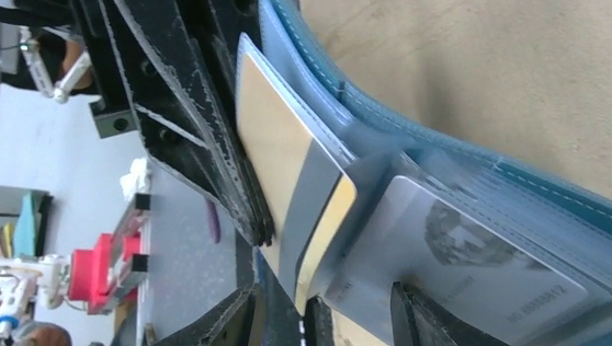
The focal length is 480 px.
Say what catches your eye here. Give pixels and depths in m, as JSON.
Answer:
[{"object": "silver card", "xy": [486, 264], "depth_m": 0.117}]

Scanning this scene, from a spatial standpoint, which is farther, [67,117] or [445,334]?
[67,117]

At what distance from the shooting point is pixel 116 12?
17.4cm

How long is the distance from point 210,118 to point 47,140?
2.945 m

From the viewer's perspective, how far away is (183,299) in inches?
23.28

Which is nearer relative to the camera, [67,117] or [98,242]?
[98,242]

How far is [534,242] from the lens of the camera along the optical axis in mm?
110

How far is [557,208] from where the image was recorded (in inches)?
4.37

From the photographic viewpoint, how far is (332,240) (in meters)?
0.129

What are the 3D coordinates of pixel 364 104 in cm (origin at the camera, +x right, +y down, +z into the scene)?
(1.5, -1.7, 12.0)

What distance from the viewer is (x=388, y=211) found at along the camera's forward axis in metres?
0.122

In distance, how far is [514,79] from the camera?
19.9 cm

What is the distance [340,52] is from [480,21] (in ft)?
0.434

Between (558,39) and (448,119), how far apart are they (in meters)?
0.064

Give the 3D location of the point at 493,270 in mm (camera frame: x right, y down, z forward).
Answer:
(48, 25, 117)

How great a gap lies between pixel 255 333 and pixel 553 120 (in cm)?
13.8

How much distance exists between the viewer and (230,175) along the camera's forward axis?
15.5cm

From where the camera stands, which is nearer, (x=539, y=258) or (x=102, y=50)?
(x=539, y=258)
